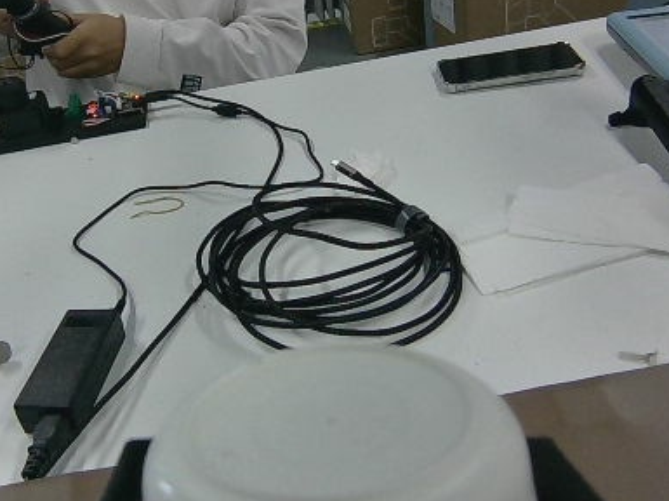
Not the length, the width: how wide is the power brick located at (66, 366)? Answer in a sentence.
Side to side, the width of the power brick located at (66, 366) is about 5.3 centimetres.
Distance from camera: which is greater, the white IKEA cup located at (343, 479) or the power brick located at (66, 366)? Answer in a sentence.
Of the white IKEA cup located at (343, 479) and the power brick located at (66, 366), the one sitting further away is the power brick.
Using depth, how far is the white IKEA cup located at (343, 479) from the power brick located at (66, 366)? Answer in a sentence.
As the crow flies, the white IKEA cup located at (343, 479) to the power brick located at (66, 366) is 52.7 centimetres.
